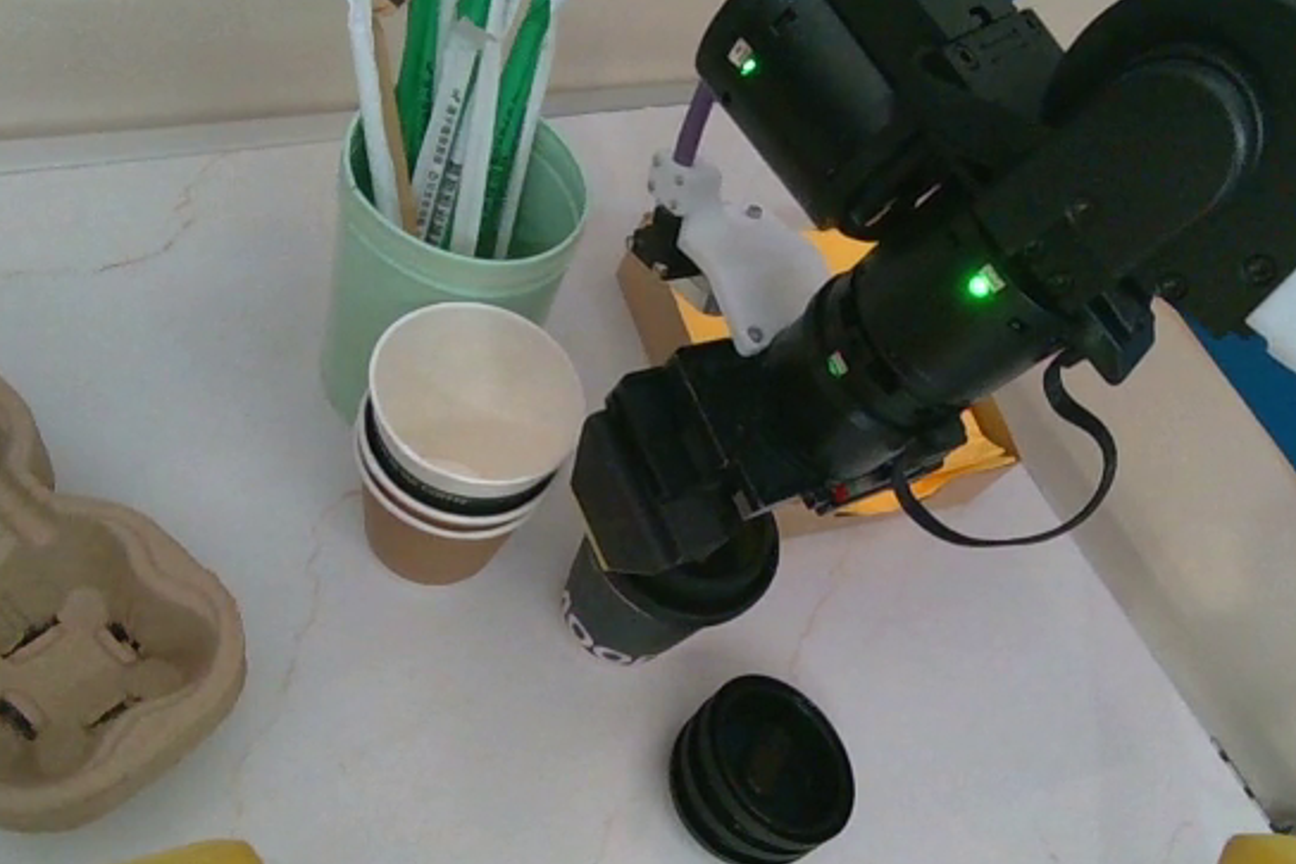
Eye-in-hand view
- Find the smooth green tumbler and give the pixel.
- (403, 284)
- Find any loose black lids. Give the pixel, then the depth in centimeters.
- (763, 767), 47 centimeters
